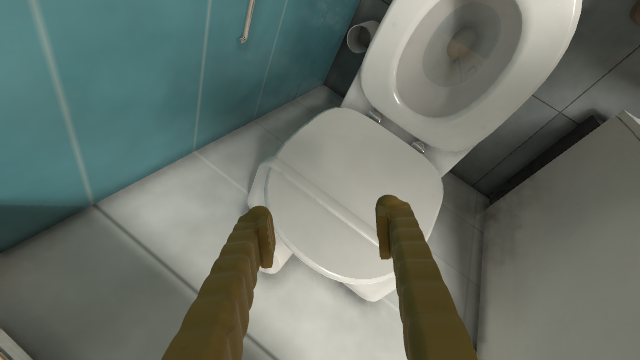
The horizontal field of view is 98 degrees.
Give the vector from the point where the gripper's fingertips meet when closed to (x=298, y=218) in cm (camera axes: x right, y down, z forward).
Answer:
(-4.3, 3.3, 28.2)

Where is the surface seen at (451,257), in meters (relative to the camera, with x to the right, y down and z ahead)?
(0.408, 0.240, 0.865)

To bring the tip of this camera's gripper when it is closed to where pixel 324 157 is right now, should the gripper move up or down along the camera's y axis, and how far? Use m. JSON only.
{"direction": "up", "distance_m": 0.088}

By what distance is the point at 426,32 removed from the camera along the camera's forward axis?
772 mm

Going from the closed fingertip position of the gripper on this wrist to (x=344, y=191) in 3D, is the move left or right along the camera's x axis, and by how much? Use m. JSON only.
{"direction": "right", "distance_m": 0.048}

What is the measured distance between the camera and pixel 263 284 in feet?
1.93

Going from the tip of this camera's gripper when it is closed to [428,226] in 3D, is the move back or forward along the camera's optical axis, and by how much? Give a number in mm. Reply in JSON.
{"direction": "forward", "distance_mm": 376}

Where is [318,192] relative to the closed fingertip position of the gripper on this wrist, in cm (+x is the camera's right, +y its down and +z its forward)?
(-0.7, -1.3, 32.8)

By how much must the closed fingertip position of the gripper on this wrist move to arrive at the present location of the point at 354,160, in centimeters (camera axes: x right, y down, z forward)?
(7.7, -8.3, 42.1)

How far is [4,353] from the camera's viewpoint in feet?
0.87

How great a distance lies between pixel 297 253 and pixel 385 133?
1.416 feet

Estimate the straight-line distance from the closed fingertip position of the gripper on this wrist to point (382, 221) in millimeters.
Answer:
56

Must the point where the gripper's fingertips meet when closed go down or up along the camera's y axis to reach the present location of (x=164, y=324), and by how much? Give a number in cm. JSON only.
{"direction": "down", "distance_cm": 21.0}

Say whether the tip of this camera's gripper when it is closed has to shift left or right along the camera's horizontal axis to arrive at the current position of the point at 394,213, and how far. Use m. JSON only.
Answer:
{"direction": "right", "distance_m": 0.049}

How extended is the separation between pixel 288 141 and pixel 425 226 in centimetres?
35.2

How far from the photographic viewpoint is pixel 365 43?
1.11m

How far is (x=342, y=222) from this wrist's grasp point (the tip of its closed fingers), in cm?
31.5

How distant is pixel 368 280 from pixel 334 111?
0.44 m

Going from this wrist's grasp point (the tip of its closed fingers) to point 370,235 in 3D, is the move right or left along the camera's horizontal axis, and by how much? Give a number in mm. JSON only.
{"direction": "right", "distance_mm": 93}

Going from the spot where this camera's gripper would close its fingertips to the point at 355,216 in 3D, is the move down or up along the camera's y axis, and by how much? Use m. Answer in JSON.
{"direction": "down", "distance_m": 0.035}
